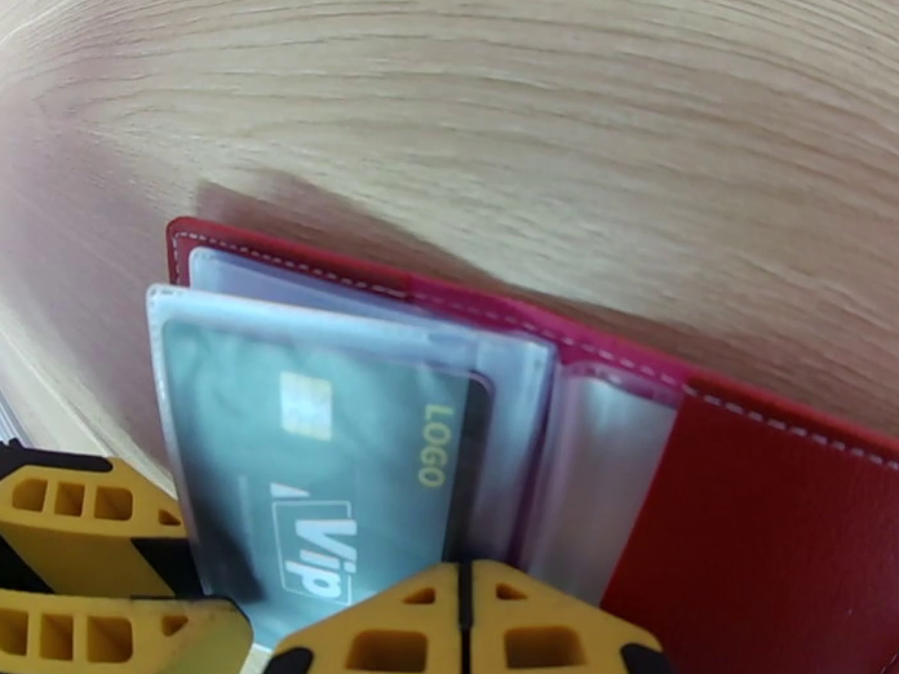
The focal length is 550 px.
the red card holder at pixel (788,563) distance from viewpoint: 0.063 m
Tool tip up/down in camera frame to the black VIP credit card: up
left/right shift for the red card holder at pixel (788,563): right: 0.046 m
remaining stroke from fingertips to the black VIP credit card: 0.008 m
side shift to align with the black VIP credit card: left: 0.024 m
